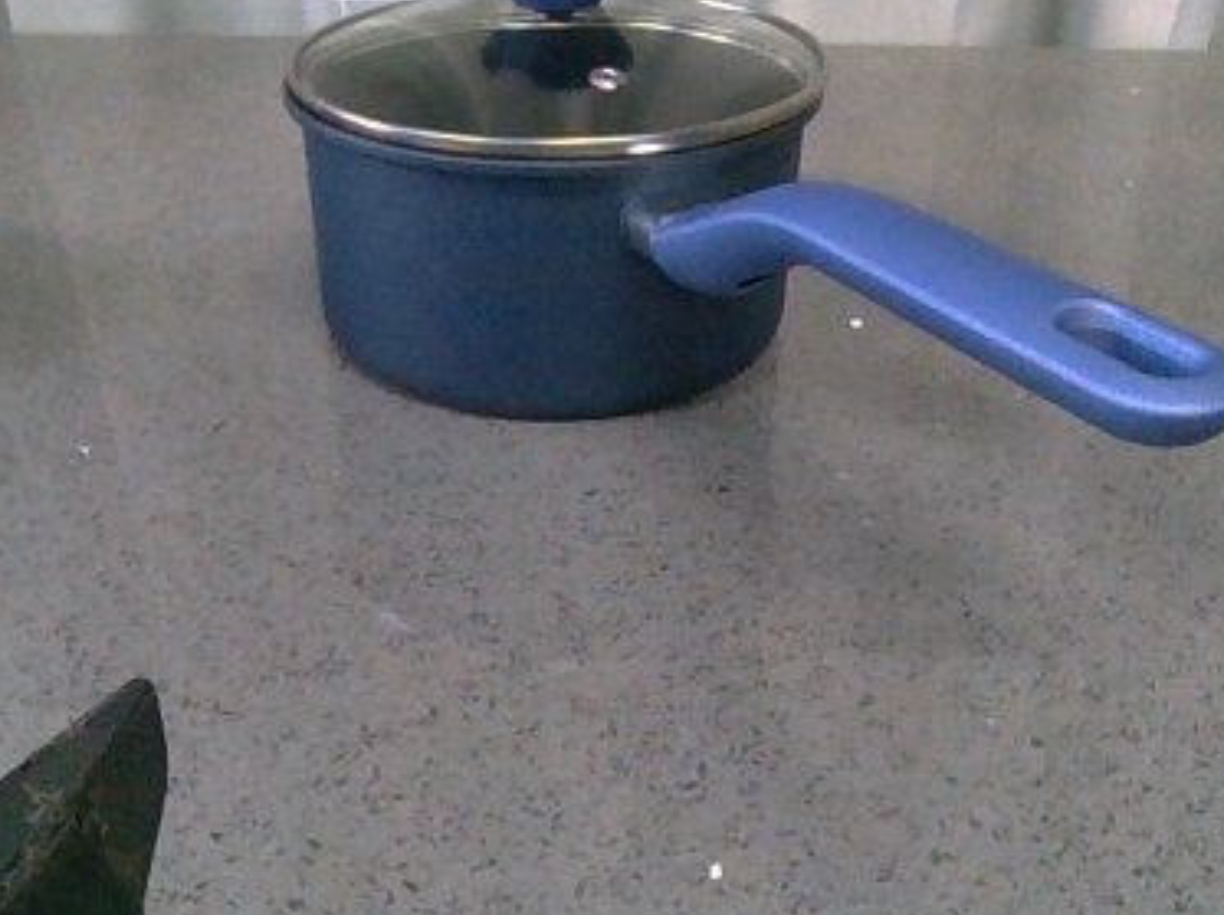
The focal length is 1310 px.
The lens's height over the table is 204 mm.
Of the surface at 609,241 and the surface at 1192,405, the surface at 1192,405 is higher.
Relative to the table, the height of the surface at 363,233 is 54 mm.
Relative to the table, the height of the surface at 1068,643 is 0 mm.
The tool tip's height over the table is 133 mm.
